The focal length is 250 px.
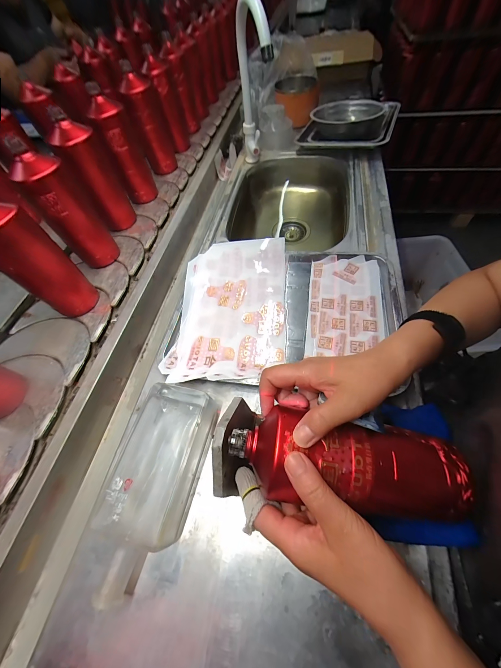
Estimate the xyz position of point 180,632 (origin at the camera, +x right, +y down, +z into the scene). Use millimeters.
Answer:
(-71, 309, 268)

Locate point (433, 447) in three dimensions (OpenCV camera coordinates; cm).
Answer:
(17.2, 10.6, 22.7)

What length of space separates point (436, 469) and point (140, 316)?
477 millimetres

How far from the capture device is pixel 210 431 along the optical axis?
366 millimetres

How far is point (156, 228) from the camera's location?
1.939ft

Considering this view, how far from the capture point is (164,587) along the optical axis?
11.39 inches

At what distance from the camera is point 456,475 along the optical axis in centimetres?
20.8

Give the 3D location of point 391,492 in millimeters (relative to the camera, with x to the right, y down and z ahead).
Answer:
(125, 139, 216)

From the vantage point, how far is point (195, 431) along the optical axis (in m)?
0.33

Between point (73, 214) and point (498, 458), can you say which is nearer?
point (498, 458)

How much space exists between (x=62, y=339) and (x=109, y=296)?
109 millimetres

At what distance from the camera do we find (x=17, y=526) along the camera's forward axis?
0.31 metres

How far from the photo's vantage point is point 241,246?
527 mm

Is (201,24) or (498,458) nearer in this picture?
(498,458)

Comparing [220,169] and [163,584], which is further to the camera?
[220,169]

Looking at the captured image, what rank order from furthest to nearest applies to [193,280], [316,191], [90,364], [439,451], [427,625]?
[316,191] > [193,280] > [90,364] > [439,451] > [427,625]

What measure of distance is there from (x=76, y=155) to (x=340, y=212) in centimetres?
62.8

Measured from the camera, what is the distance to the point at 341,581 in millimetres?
170

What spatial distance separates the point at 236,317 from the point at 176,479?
263mm

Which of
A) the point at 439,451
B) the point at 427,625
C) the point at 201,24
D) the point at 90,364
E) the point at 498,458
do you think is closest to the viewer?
the point at 427,625

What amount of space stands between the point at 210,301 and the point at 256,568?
15.41 inches

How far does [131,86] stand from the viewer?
58.3 centimetres

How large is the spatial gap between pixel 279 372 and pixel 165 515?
207 millimetres
